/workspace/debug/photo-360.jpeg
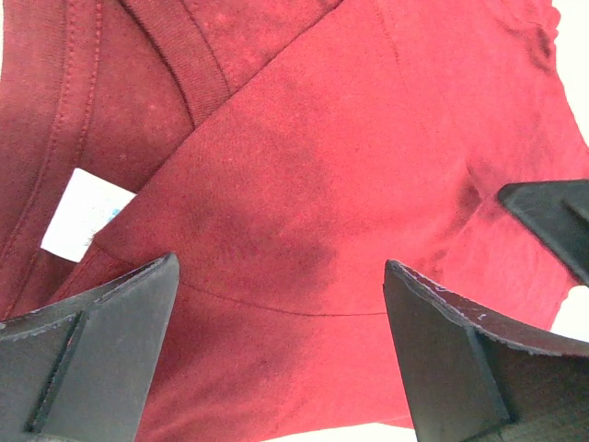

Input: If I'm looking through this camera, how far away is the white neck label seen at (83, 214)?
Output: 13 centimeters
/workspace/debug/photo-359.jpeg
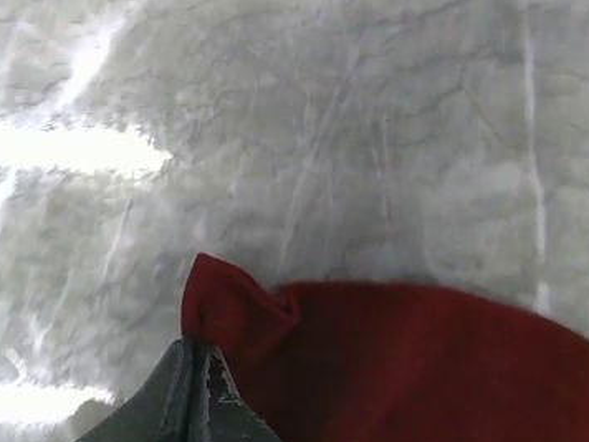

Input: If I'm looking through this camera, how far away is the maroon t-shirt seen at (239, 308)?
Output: 16 centimeters
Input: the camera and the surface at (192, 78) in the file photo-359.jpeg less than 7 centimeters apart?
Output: Nope
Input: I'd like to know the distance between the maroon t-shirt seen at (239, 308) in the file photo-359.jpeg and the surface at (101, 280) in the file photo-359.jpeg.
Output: 4 centimeters
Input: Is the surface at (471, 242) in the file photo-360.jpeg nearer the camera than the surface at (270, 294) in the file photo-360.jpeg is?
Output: Nope
